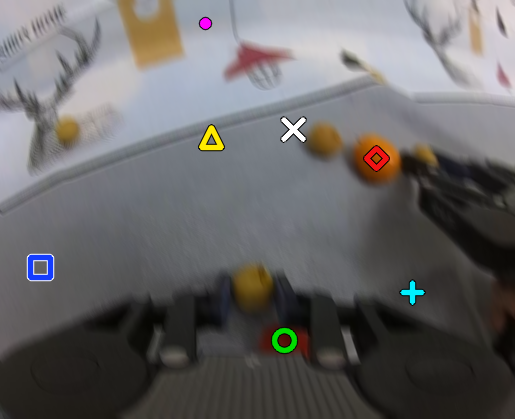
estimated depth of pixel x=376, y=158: 7.4 inches
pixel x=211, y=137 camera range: 8.5 inches
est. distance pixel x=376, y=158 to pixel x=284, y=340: 5.8 inches
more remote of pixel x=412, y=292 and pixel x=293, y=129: pixel x=293, y=129
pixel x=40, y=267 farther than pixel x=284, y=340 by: 1.0 inches
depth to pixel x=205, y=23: 10.0 inches
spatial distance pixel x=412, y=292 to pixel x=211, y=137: 7.8 inches
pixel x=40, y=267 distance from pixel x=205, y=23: 11.9 inches
